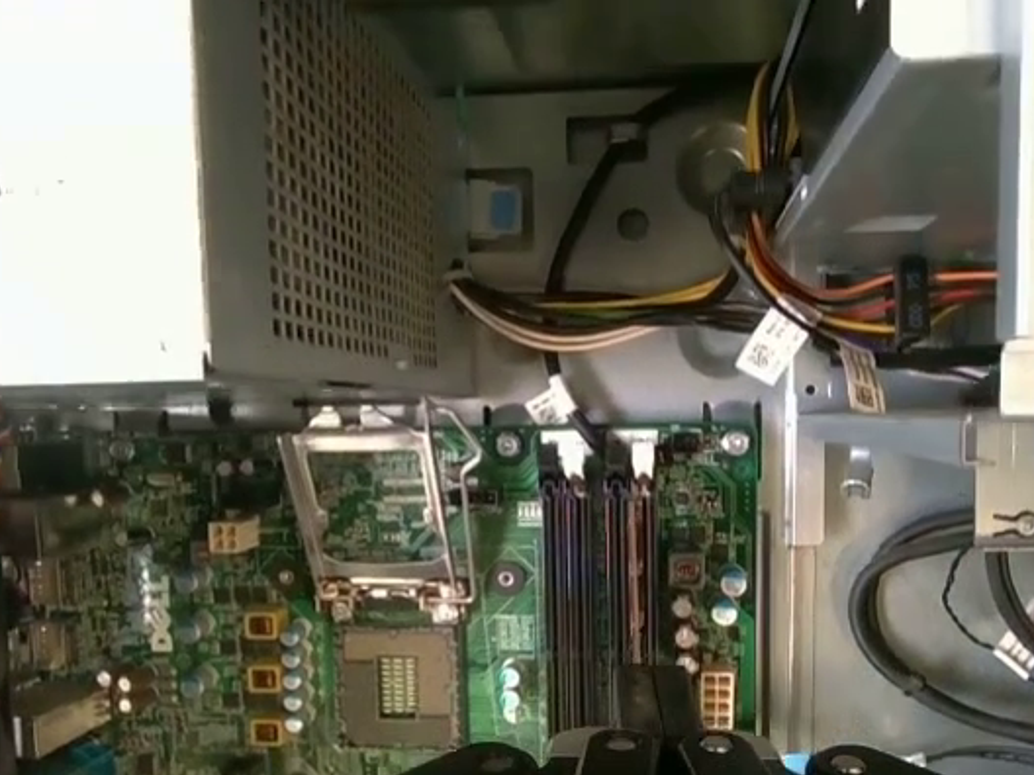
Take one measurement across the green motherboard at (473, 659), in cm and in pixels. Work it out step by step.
Actual span ~ 24.3 cm
Edge pixels: (37, 673), (755, 650)
Span in the image = sqrt((755 - 37)**2 + (673 - 650)**2) = 718 px
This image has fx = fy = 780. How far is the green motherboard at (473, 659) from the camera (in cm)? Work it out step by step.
Distance = focal length * actual span / span in the image = 780 * 24.3 / 718 = 26.4 cm
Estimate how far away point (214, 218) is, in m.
0.108
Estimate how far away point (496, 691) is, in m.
0.257
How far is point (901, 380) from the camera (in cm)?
23.7
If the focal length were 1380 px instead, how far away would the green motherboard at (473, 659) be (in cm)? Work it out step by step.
Distance = focal length * actual span / span in the image = 1380 * 24.3 / 718 = 46.7 cm
